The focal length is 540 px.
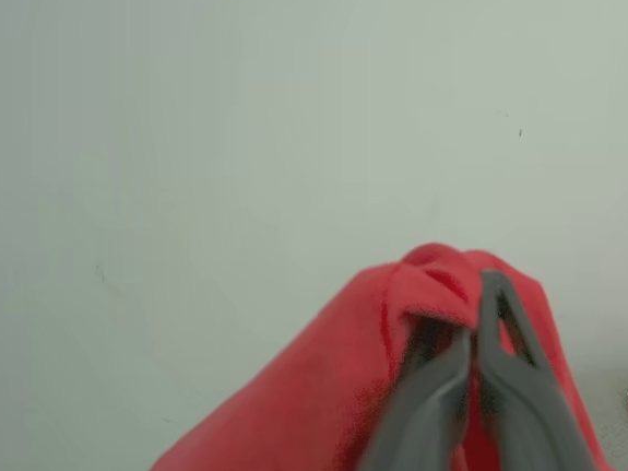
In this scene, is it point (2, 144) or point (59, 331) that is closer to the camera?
point (2, 144)

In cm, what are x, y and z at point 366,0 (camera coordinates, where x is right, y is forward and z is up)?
(5.1, 52.6, 22.9)

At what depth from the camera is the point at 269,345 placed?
0.648 m

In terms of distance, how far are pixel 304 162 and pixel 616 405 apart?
0.442 m

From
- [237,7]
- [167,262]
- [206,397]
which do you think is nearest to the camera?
[237,7]

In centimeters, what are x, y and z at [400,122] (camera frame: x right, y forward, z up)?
(9.3, 58.1, 12.3)

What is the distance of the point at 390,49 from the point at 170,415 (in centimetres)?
46.9

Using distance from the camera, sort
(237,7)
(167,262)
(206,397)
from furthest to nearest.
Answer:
(206,397) → (167,262) → (237,7)

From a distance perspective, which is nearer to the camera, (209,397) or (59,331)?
(59,331)

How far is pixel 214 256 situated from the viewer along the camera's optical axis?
59.4cm

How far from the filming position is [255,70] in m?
0.531

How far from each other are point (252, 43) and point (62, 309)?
0.311 m

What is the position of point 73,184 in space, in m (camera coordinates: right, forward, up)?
(-0.205, 0.538, 0.045)

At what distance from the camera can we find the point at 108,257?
1.871ft

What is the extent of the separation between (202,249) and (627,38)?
0.560 meters

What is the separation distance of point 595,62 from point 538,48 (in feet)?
0.293

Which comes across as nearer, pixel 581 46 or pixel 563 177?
pixel 581 46

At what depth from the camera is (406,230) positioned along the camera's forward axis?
2.073 feet

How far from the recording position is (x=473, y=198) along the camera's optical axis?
2.090 feet

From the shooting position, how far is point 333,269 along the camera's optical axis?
0.629 m

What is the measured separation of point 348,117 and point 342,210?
0.335 feet

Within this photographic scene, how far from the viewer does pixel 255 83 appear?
535 mm

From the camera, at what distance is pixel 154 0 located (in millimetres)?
494
